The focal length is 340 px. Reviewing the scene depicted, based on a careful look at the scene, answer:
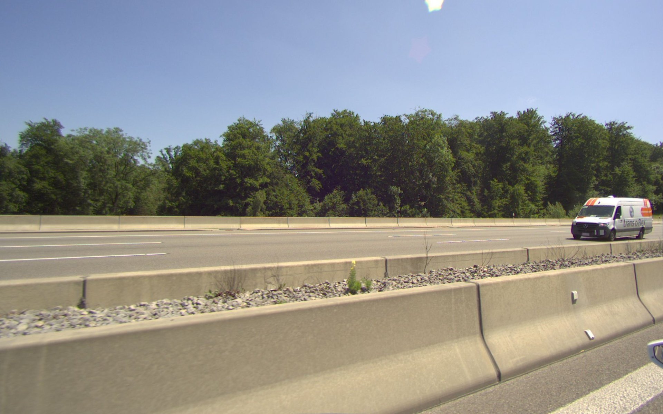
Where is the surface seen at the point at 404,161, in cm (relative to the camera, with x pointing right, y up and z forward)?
(1412, 914, 6801)

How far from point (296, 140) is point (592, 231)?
5711cm

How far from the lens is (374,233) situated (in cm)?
1972

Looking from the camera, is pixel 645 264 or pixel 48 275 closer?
pixel 645 264

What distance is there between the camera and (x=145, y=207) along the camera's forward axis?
78495 mm

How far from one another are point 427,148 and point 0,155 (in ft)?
248

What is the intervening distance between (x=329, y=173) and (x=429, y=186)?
21209mm

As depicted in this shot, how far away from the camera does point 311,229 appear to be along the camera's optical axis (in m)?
22.2

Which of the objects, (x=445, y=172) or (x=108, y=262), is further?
(x=445, y=172)

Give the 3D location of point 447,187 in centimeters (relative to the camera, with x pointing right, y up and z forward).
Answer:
(2284, 428, 6825)

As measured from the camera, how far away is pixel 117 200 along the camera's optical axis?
73651 millimetres

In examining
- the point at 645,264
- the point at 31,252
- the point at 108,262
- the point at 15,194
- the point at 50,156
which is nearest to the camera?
the point at 645,264

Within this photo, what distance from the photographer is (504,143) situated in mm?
79975

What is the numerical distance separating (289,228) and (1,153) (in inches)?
2532

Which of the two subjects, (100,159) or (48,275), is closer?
(48,275)

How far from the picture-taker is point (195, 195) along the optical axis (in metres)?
62.4

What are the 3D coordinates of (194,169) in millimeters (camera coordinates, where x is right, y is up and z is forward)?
(-26385, 7281, 64485)

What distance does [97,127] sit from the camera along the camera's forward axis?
65.5m

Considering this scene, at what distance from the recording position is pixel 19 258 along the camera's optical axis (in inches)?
344

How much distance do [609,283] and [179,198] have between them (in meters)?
60.8

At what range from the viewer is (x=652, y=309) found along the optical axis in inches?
195

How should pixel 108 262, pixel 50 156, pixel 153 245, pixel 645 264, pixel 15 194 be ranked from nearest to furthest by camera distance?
1. pixel 645 264
2. pixel 108 262
3. pixel 153 245
4. pixel 15 194
5. pixel 50 156

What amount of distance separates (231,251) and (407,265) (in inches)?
293
